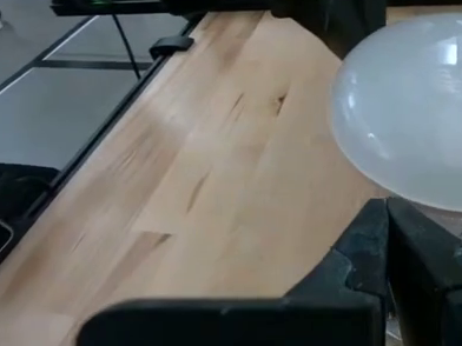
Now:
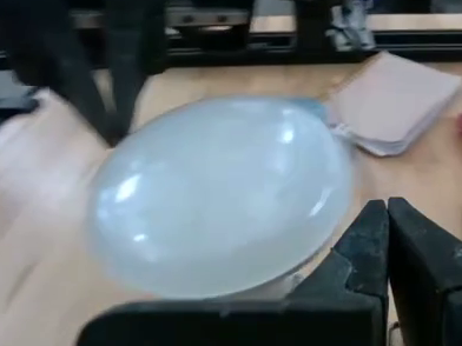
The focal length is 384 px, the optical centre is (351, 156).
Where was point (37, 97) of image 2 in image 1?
[192, 35]
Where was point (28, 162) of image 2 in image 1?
[189, 94]
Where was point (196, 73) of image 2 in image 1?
hidden
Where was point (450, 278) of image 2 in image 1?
on the gripper
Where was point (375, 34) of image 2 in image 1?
out of view
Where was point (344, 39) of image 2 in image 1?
out of view
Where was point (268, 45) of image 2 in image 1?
out of view
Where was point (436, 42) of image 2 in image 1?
out of view
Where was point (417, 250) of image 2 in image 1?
on the gripper
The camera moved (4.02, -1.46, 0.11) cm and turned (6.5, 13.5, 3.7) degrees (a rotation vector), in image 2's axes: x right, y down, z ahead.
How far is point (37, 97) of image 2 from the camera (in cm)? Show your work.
In image 1: (192, 35)
Lens distortion: too large to triangulate
Estimated depth ≈ 46.2 cm
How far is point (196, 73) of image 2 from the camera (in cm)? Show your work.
In image 1: hidden, so can't triangulate
Estimated depth ≈ 51.1 cm
